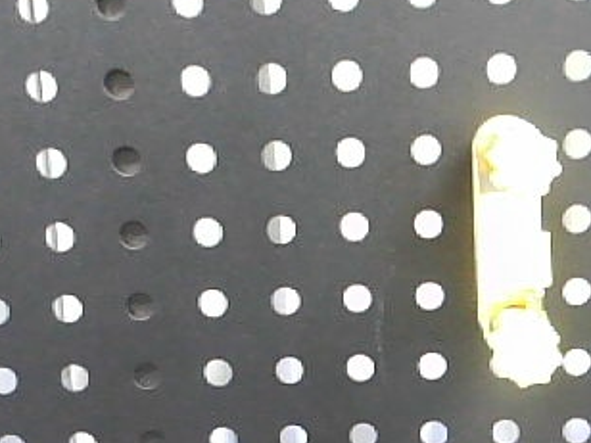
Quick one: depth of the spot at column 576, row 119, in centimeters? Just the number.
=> 19.6
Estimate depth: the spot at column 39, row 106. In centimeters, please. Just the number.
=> 20.7
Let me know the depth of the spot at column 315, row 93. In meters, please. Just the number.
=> 0.201
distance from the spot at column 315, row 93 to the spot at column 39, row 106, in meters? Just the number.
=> 0.058
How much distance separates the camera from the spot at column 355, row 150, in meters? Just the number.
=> 0.202
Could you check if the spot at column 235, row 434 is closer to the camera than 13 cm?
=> no
